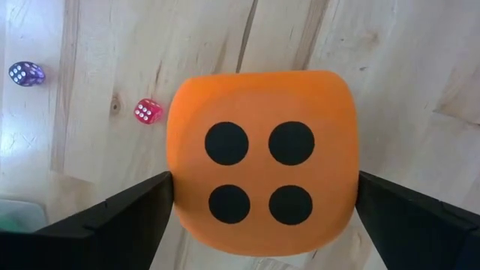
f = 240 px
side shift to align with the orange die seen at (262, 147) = Left 0.2 cm.
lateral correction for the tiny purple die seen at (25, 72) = Left.
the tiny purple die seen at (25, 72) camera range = 16.8 cm.
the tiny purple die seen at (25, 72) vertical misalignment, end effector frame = Up 4.1 cm.
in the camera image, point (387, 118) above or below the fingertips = Above.
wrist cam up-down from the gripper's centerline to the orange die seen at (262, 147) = Up 1.9 cm.
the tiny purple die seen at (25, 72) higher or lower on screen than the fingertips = Higher.
